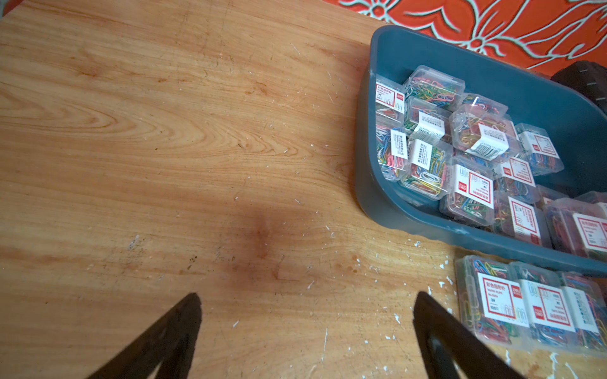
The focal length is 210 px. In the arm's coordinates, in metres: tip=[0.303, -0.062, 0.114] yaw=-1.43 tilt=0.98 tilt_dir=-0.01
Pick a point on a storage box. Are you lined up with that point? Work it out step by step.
Storage box: pixel (370, 171)
Going straight down, the gripper lands at: (281, 304)
Offset right in the picture ≈ 0.059 m
Offset up in the picture ≈ 0.089 m
Picture right, in the arm's axes = (cos(yaw), sin(yaw)) = (cos(-1.43), sin(-1.43)) = (0.140, -0.990)
Picture up, in the arm's axes = (-sin(yaw), cos(yaw)) = (0.990, 0.140)
Move = offset right × picture right + offset up × picture up = 0.059 × (0.140, -0.990) + 0.089 × (0.990, 0.140) = (0.096, -0.046) m
Target = tip + move = (0.303, -0.062) + (0.096, -0.046) = (0.399, -0.108) m
Length of the move = √(0.096² + (-0.046)²) = 0.106 m
Lined up (within 0.02 m)? 0.106 ≥ 0.02, so no
